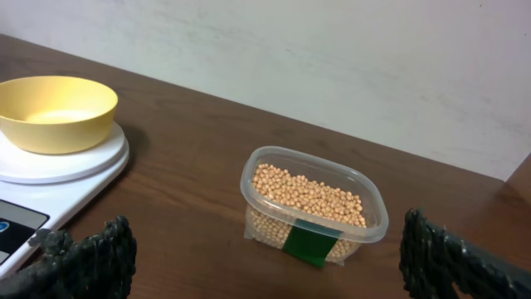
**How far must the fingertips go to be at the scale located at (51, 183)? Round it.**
Approx. 27cm

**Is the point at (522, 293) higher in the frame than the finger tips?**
No

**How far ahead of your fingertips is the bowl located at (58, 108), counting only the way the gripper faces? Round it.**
Approx. 25cm

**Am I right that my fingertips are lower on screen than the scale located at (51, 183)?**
Yes

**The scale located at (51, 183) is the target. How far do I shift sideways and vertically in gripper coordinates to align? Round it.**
21cm left, then 7cm down

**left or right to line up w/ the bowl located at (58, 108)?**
Left

